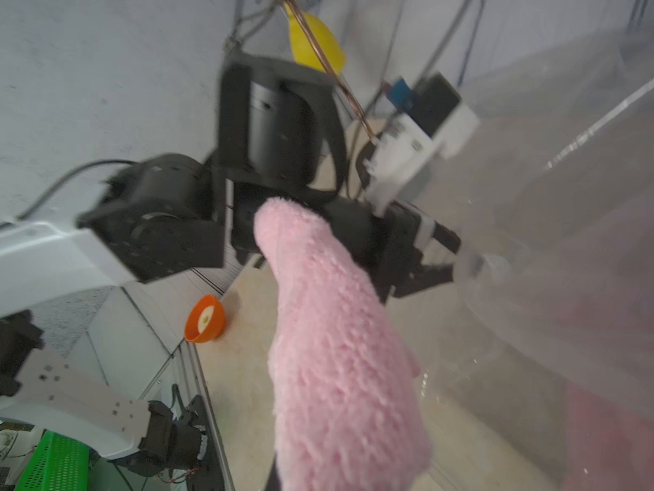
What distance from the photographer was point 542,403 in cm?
26.1

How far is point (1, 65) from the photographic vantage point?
38.2 cm

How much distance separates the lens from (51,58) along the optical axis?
1.348 ft

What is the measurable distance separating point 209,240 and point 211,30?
53.7 cm

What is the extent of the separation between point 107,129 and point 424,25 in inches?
22.31

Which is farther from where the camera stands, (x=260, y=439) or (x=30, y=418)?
(x=260, y=439)

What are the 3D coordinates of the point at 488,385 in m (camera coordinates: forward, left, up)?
(0.291, -0.165, -0.134)

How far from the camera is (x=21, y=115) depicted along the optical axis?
16.05 inches

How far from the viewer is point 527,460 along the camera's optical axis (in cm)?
24.7

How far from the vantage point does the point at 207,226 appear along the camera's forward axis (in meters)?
0.165

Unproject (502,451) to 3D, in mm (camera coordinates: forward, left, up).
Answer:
(259, -161, -177)

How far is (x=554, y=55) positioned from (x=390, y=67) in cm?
25.7

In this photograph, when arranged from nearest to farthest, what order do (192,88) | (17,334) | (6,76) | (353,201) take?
1. (353,201)
2. (17,334)
3. (6,76)
4. (192,88)

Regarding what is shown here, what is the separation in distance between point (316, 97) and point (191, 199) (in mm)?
89

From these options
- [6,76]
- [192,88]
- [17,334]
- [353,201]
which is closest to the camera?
[353,201]

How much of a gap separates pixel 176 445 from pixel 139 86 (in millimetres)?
573

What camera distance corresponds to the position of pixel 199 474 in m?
0.413

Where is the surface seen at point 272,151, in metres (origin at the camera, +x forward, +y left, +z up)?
(0.155, 0.031, 0.049)

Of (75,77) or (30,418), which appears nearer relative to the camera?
(30,418)

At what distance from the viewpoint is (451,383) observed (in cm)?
31.0

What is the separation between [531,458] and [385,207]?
0.246 metres

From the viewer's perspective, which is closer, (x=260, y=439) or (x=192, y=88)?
(x=260, y=439)

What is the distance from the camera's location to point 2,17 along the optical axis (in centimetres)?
37.0
